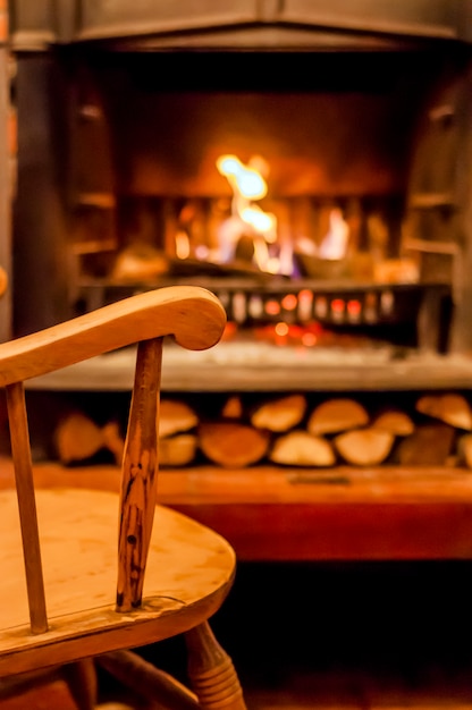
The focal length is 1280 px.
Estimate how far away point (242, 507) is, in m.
1.557
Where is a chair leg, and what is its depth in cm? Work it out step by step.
Position in the image: (82, 683)
Edges: (77, 661), (87, 709)
Apparent span = √((87 - 77)² + (709 - 661)²) = 49 px
Physical span ≈ 5.5 cm
Distance = focal length · physical span / apparent span = 1280 · 5.5 / 49 = 143.7 cm
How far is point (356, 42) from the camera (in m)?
1.665
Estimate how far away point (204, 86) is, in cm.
186.8
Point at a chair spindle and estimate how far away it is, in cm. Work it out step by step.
Position in the image: (138, 476)
Edges: (127, 610), (150, 340)
Apparent span = √((150 - 127)² + (610 - 340)²) = 271 px
Physical span ≈ 24.0 cm
Distance = focal length · physical span / apparent span = 1280 · 24.0 / 271 = 113.4 cm
